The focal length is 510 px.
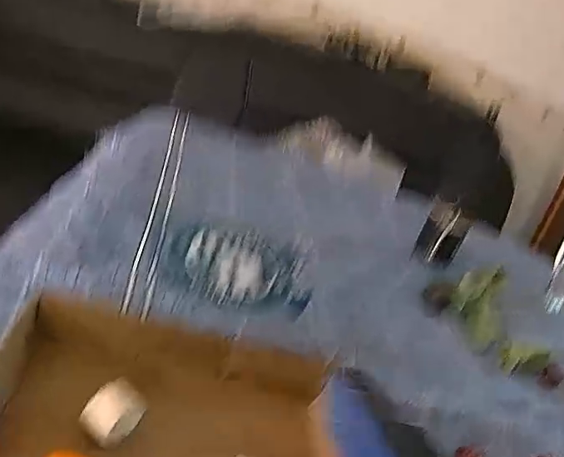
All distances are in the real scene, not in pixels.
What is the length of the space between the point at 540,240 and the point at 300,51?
96.8 centimetres

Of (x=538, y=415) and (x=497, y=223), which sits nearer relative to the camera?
(x=538, y=415)

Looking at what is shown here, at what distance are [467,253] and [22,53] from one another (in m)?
1.276

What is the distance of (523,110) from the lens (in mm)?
1632

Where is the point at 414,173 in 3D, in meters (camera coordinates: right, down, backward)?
(0.397, -0.160, -1.476)

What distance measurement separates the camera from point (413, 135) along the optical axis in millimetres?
1443

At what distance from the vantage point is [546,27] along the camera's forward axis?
4.937 feet

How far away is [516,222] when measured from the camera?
5.920ft

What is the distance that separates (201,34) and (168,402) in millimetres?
1220

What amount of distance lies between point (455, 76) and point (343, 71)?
0.452 m

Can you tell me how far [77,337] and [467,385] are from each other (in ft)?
1.104

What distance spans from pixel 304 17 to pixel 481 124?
2.072ft

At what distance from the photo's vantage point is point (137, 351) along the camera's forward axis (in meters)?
0.309

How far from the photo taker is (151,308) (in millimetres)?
369

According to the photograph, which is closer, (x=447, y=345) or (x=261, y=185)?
(x=447, y=345)

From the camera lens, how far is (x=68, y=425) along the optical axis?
0.817ft

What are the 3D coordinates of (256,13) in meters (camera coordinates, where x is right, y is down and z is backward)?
(-0.055, -0.667, -1.500)

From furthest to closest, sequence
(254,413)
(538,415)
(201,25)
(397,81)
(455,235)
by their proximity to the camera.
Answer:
(397,81) → (201,25) → (455,235) → (538,415) → (254,413)

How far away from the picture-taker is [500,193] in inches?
58.76

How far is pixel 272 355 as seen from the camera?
0.324m

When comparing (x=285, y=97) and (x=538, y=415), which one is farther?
(x=285, y=97)

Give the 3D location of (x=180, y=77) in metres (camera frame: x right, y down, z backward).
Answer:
(-0.265, -0.412, -1.330)

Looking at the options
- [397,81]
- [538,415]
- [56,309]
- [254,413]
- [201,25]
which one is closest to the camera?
[56,309]
